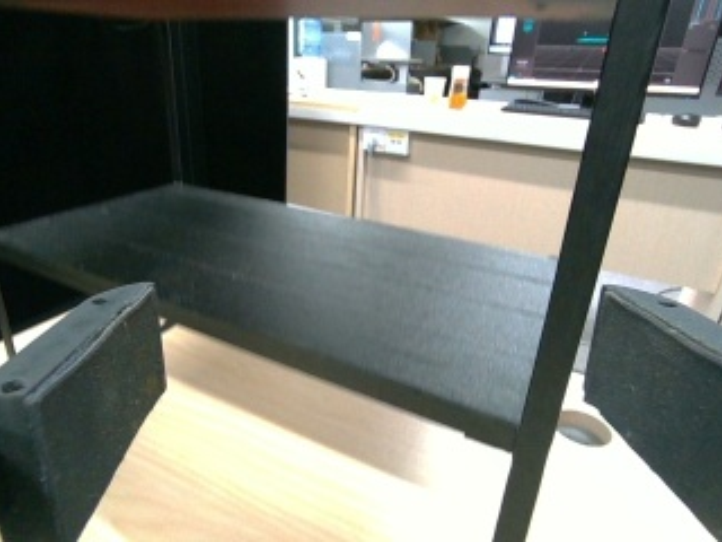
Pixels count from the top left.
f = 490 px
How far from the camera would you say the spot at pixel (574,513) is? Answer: 31.2 centimeters
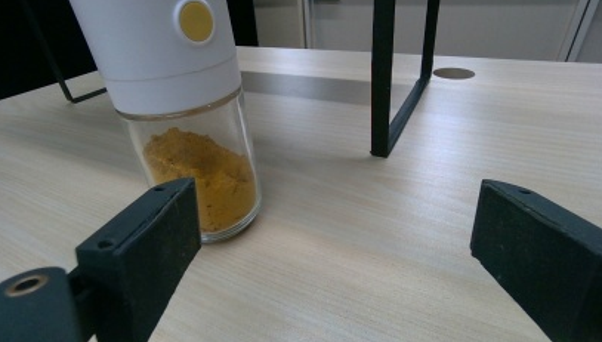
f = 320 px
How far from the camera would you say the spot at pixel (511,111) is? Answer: 36.7 centimeters
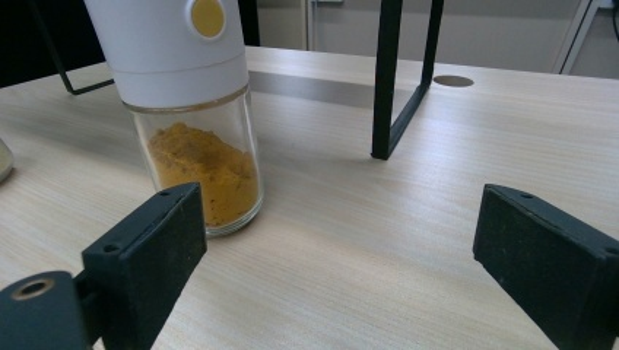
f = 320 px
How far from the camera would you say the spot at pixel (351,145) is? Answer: 33.5 centimeters
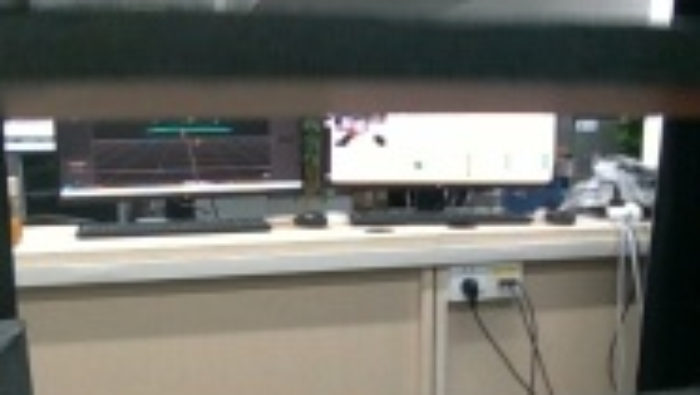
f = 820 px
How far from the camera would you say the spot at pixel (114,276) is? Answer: 126.7 centimeters
